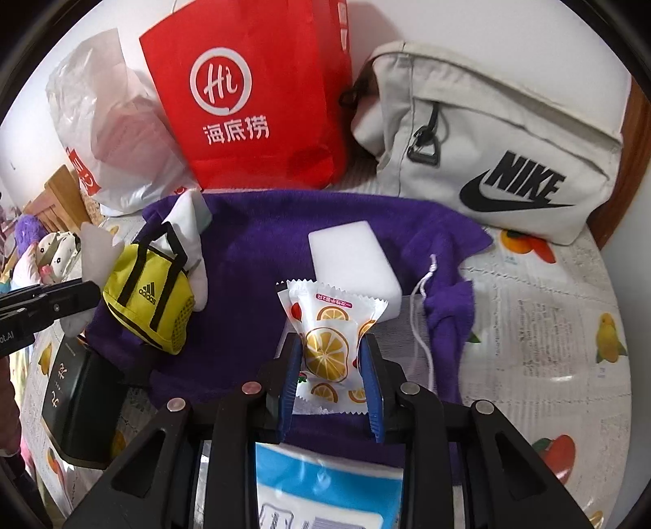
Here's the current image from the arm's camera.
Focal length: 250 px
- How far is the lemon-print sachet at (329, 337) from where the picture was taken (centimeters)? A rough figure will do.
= 11
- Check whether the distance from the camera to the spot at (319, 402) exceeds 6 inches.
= no
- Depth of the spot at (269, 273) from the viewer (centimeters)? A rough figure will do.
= 22
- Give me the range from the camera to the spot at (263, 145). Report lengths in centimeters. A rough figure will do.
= 25
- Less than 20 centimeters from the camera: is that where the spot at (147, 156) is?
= no
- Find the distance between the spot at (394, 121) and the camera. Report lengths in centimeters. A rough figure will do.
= 22
